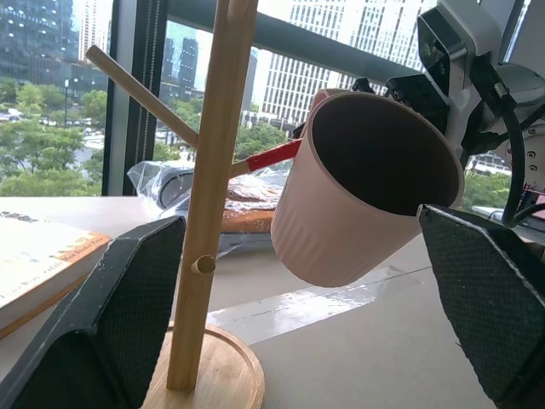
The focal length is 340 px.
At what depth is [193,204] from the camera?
0.658ft

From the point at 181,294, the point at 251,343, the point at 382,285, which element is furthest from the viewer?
the point at 382,285

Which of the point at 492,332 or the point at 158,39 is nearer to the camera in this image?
the point at 492,332

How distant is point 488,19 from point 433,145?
0.309 feet

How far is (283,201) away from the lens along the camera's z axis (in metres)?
0.20

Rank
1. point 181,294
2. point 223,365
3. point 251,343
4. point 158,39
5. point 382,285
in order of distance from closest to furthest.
1. point 181,294
2. point 223,365
3. point 251,343
4. point 382,285
5. point 158,39

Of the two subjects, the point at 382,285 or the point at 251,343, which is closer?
the point at 251,343

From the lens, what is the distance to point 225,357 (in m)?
0.28

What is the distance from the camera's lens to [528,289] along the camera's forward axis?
0.198ft

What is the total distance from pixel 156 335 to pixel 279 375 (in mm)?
240

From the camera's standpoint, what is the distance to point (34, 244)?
0.36 m

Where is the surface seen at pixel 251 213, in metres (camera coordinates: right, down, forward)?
(-0.031, 0.012, 0.494)

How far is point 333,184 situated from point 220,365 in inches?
7.92

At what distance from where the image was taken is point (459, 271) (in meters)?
0.08

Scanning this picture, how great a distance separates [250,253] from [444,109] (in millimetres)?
358

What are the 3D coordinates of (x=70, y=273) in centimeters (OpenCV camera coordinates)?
(-20.5, 7.0, 33.8)

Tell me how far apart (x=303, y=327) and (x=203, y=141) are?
0.25 meters

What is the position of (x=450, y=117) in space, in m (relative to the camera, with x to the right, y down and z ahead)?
(0.124, -0.062, 0.233)

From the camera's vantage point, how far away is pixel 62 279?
1.077ft

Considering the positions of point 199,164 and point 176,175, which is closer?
point 199,164

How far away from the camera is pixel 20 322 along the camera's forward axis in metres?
0.29

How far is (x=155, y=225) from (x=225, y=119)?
4.34 inches

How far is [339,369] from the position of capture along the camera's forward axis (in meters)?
0.30
